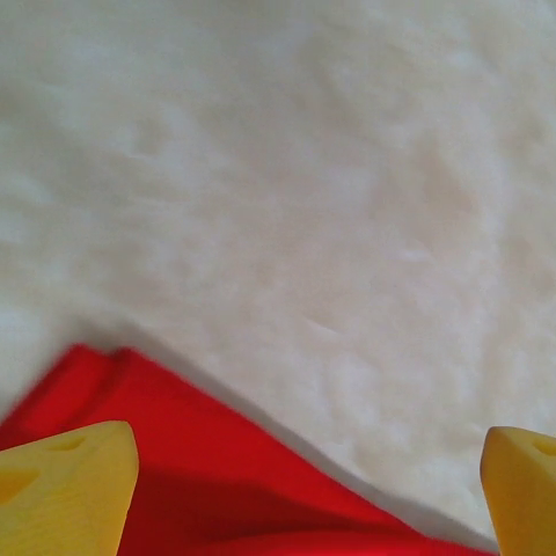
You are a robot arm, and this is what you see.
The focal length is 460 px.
Q: Along the gripper's pointing direction, how far is the fingertip plane from the red cloth near (221,489)?
(A) 2.3 in
(B) 4.3 in
(C) 8.0 in
A: A
Q: Is the closest approach of the TCP's axis to the red cloth near (221,489) within 2 in?
(A) Yes
(B) No
A: B
